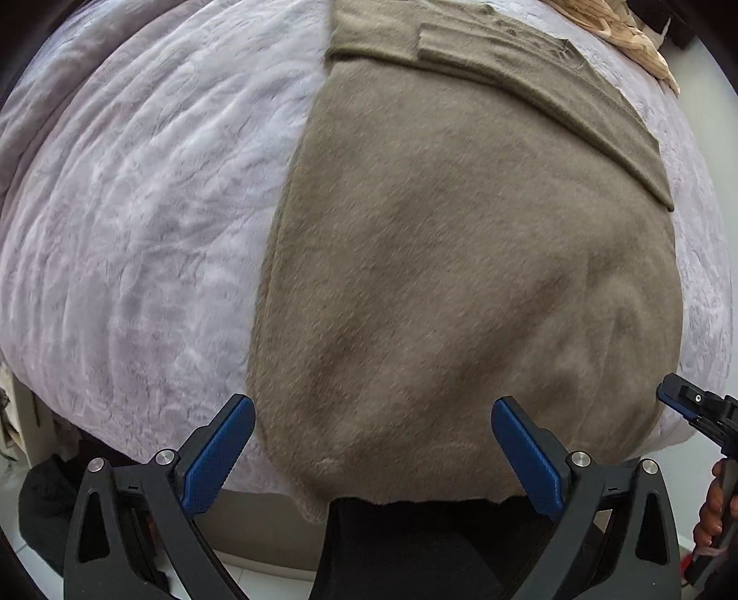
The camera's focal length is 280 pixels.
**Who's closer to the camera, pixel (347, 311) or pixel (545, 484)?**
Pixel (545, 484).

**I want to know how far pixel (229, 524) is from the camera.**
Around 0.701 m.

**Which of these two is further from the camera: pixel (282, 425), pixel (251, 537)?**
Pixel (251, 537).

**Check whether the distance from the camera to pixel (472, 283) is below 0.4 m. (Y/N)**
Y.

